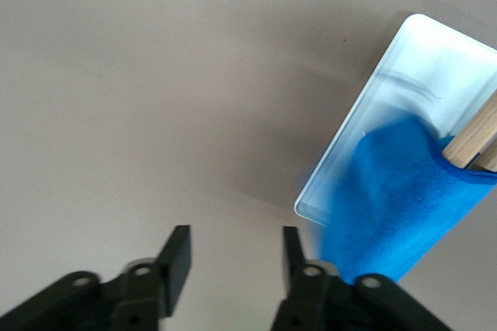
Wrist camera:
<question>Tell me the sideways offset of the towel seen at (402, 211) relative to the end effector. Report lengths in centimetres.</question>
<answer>right 10.9 centimetres</answer>
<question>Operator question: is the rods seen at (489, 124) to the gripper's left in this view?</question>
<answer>no</answer>
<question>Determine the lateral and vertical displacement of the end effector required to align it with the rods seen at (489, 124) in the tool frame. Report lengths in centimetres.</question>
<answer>right 14.7 centimetres, then up 6.5 centimetres</answer>
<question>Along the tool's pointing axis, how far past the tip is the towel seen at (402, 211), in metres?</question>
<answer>0.057 metres</answer>
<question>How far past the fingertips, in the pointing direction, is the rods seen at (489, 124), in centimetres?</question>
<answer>3.2 centimetres</answer>
